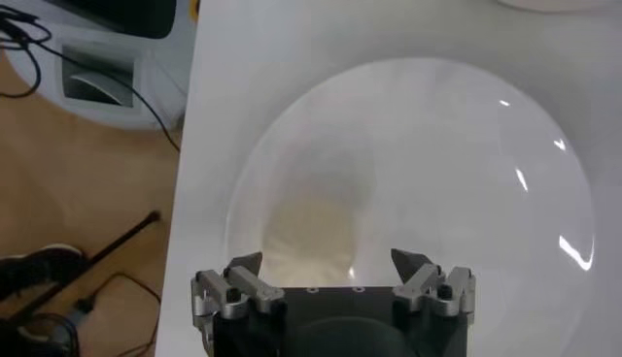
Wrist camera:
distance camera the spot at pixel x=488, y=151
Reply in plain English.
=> The distance from the camera to the spot at pixel x=488, y=151 is 27.8 centimeters.
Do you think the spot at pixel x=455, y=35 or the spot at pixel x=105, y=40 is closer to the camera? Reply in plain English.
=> Out of the spot at pixel x=455, y=35 and the spot at pixel x=105, y=40, closest to the camera is the spot at pixel x=455, y=35.
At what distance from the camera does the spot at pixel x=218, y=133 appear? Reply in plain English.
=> The camera's distance to the spot at pixel x=218, y=133 comes out to 27.9 centimeters.
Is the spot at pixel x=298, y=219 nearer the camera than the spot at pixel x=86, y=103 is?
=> Yes
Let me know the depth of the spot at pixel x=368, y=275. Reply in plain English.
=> The spot at pixel x=368, y=275 is at a depth of 29.1 centimeters.
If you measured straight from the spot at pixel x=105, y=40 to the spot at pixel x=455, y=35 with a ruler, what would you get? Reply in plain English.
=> distance from the spot at pixel x=105, y=40 to the spot at pixel x=455, y=35 is roughly 77.5 centimeters
